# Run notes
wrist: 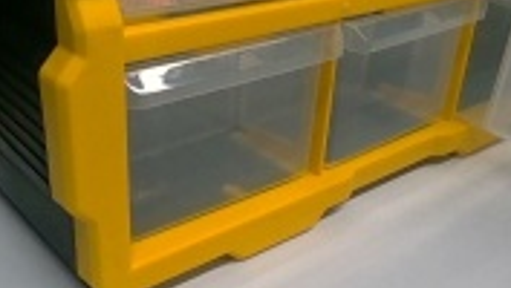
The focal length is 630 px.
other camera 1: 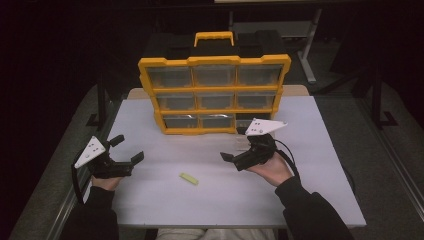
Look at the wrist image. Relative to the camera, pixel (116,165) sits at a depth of 22.9 cm.
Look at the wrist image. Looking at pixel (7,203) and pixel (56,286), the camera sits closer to pixel (56,286).
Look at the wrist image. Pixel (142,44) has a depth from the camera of 22.4 cm.
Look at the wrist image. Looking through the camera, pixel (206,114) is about 27.0 cm away.
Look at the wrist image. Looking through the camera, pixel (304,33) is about 28.0 cm away.
